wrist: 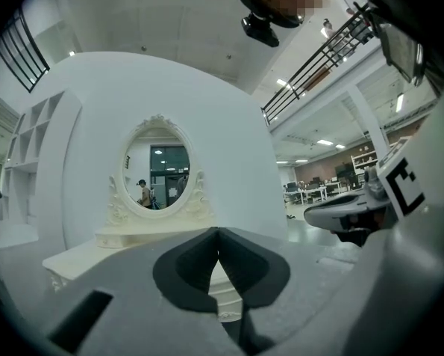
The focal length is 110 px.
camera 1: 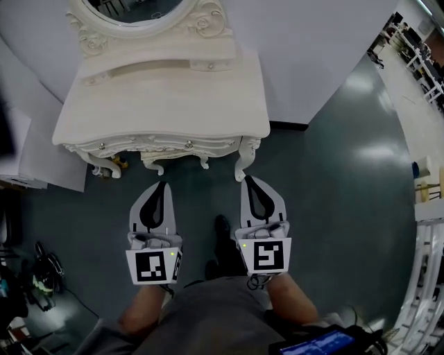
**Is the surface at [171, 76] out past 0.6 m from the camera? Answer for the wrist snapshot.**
Yes.

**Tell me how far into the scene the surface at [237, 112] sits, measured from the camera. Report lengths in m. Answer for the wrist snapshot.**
1.005 m.

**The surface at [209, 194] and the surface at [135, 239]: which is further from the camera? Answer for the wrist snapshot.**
The surface at [209, 194].

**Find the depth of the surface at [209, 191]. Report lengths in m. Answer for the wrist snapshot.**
0.762 m.

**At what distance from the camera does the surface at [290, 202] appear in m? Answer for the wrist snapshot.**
6.088 m.

